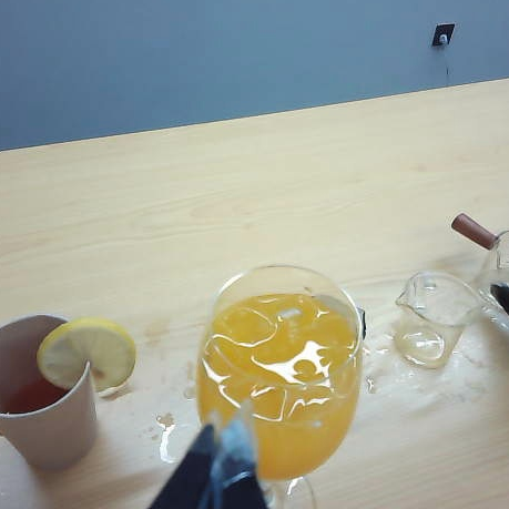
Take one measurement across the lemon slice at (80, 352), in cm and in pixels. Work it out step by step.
Physical size: about 5.7 cm
Edge pixels: (38, 350), (134, 356)
Size in pixels = sqrt((134 - 38)^2 + (356 - 350)^2) = 96 px
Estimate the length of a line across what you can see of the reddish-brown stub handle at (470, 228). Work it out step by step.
Physical size: about 4.5 cm
Edge pixels: (455, 218), (494, 244)
Size in pixels = sqrt((494 - 455)^2 + (244 - 218)^2) = 47 px
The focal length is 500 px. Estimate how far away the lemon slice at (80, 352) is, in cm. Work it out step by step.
Distance = focal length * physical size / size in pixels = 500 * 5.7 / 96 = 29.7 cm
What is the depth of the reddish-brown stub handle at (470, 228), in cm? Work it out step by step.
Distance = focal length * physical size / size in pixels = 500 * 4.5 / 47 = 47.9 cm
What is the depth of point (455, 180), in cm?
64.5
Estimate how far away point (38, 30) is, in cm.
154.1
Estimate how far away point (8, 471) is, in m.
0.351
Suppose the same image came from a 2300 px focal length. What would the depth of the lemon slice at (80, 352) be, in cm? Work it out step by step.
Distance = focal length * physical size / size in pixels = 2300 * 5.7 / 96 = 136.6 cm
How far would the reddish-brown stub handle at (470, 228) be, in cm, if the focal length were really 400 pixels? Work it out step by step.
Distance = focal length * physical size / size in pixels = 400 * 4.5 / 47 = 38.3 cm
